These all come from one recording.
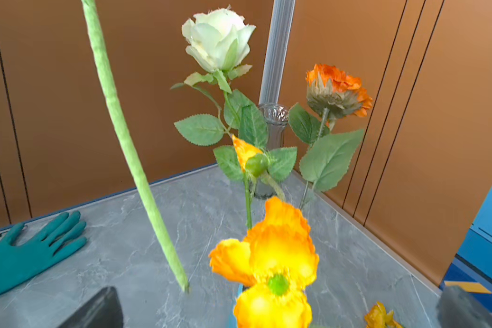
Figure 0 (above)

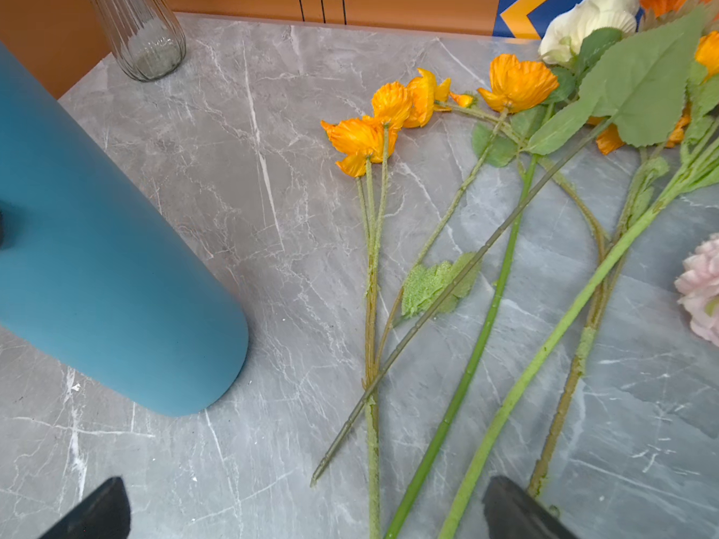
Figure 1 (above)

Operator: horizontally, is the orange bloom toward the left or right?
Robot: right
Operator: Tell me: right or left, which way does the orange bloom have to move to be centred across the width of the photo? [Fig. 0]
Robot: left
